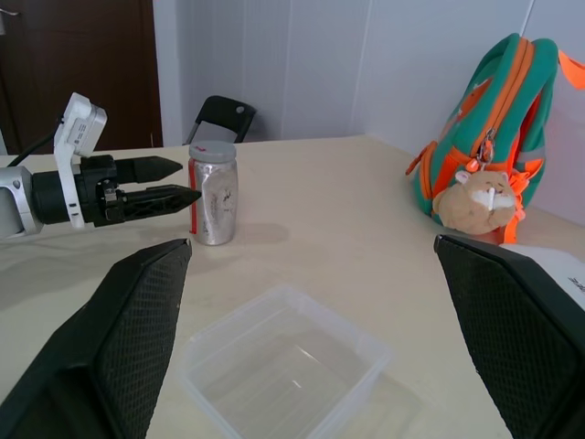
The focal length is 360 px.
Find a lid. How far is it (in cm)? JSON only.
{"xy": [207, 151], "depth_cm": 38.1}
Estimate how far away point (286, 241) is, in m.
0.43
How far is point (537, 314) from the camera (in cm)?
6.2
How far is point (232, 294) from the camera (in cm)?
34.0
